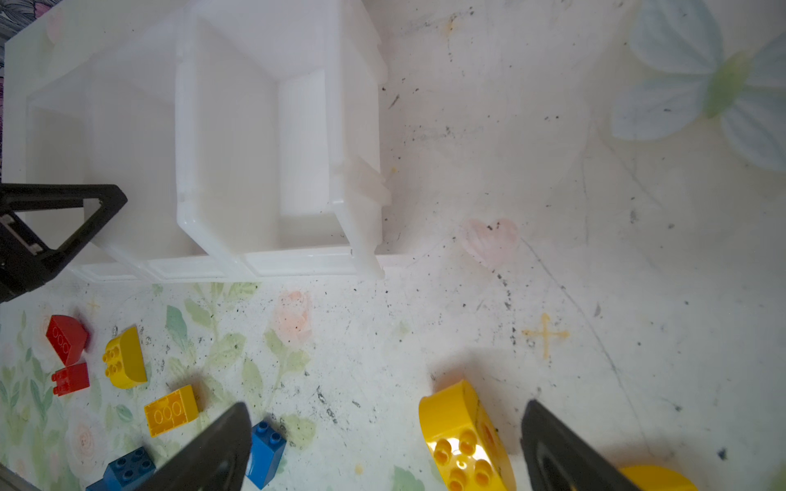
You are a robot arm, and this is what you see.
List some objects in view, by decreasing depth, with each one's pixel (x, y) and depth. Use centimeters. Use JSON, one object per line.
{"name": "red toy brick", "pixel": [69, 379], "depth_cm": 35.7}
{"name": "red toy brick", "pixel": [68, 337], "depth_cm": 35.1}
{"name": "yellow toy brick", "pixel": [123, 356], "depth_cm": 31.4}
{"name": "yellow toy brick", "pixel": [179, 408], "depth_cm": 27.6}
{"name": "white plastic bin", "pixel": [240, 138], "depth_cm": 21.1}
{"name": "yellow toy brick", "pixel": [468, 453], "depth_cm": 15.1}

